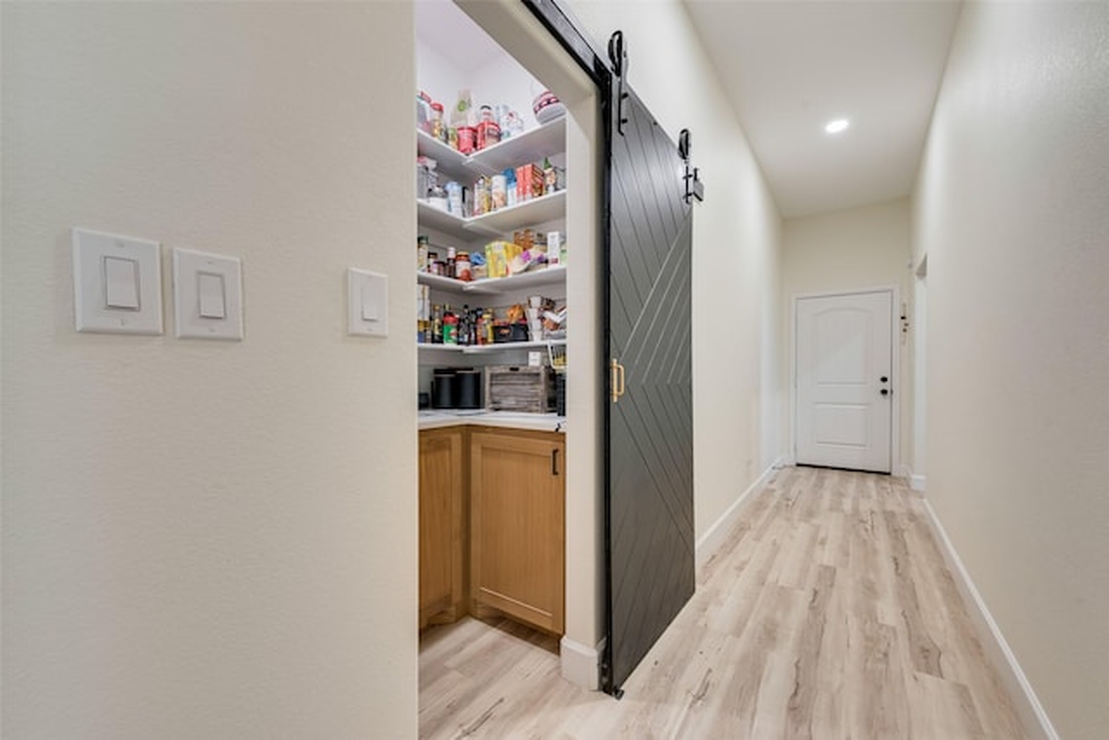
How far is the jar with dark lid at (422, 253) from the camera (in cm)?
223.6
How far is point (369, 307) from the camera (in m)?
0.836
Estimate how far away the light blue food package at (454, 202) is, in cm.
236.5
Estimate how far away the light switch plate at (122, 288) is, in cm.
55.9
